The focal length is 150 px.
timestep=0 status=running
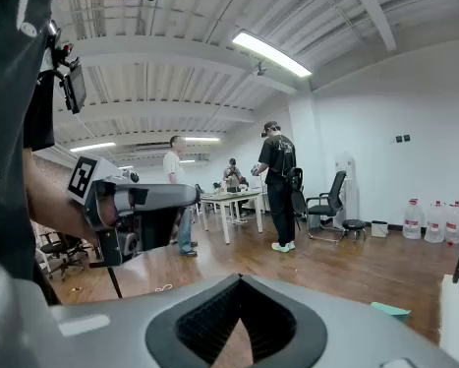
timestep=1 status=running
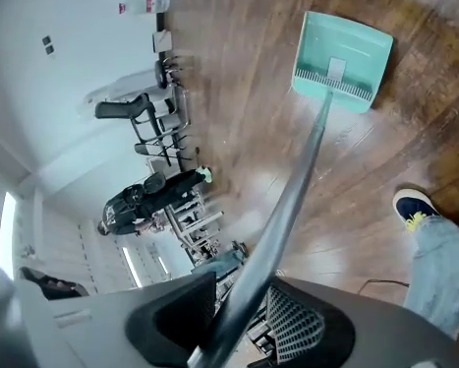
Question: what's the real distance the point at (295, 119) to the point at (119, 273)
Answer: roughly 4.82 meters

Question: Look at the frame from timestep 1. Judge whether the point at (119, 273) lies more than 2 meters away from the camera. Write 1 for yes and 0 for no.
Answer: 1

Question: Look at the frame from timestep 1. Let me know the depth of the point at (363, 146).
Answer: roughly 0.35 meters

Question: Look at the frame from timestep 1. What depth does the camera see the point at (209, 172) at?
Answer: roughly 1.83 meters

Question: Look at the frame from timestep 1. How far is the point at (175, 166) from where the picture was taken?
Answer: roughly 3.40 meters

